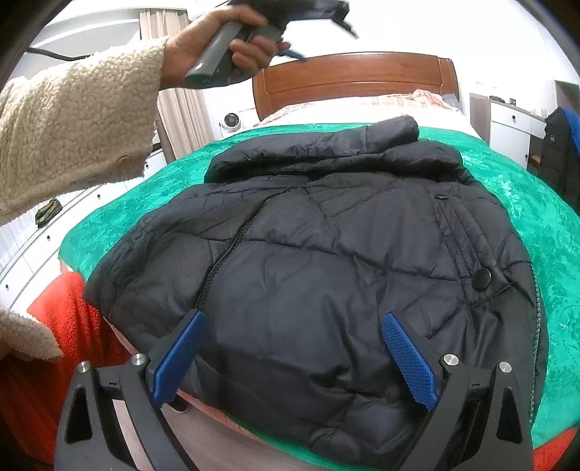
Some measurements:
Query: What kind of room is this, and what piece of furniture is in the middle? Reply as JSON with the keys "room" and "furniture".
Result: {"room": "bedroom", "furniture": "bed"}
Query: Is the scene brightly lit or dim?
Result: The scene is brightly lit.
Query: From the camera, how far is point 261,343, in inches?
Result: The camera is 4.9 inches from point 261,343.
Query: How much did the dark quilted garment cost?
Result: Can't tell from the photo.
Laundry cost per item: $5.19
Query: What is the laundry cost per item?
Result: The laundry cost per item is $5.19.
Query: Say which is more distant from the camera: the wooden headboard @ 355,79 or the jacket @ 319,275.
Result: The wooden headboard is further away.
